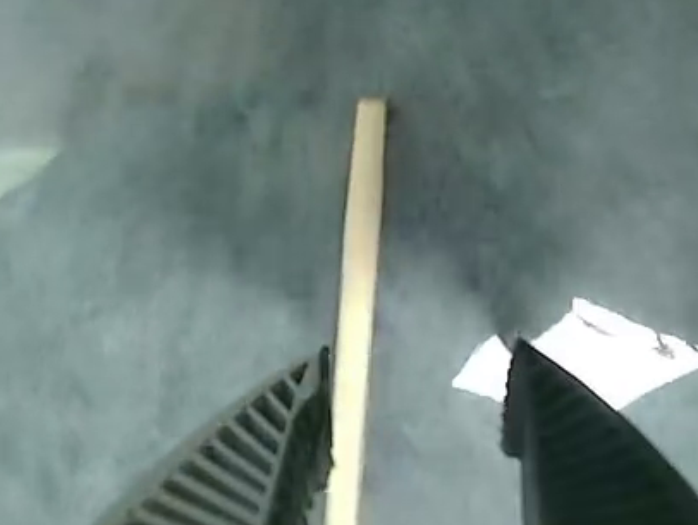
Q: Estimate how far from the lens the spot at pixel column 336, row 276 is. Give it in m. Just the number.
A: 0.133
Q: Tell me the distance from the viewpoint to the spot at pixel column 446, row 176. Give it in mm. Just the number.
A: 124
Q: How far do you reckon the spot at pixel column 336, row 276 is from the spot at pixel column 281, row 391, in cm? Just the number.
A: 2.3
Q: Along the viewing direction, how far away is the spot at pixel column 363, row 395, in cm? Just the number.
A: 14.0
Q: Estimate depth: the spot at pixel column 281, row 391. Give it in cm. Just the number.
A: 12.1
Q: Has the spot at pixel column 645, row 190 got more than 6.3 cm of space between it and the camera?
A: yes
